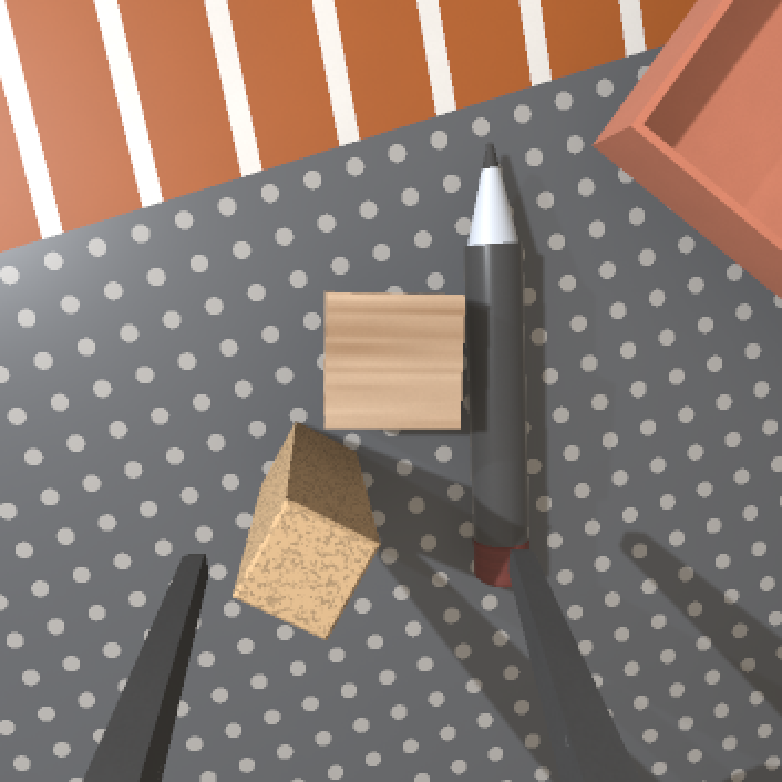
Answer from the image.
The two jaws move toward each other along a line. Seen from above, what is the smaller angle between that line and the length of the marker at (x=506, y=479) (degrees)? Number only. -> 87
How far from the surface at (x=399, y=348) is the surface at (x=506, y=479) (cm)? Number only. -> 5.3
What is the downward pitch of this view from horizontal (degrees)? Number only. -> 79
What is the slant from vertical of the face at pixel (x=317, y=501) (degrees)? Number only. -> 1
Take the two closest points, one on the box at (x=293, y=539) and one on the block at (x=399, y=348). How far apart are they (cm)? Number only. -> 0.7
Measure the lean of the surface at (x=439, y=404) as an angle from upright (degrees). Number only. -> 90
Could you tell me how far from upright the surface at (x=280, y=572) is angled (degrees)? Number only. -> 90
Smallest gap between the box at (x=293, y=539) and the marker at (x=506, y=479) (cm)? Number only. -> 3.5
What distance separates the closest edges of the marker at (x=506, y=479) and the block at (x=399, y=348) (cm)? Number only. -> 0.5
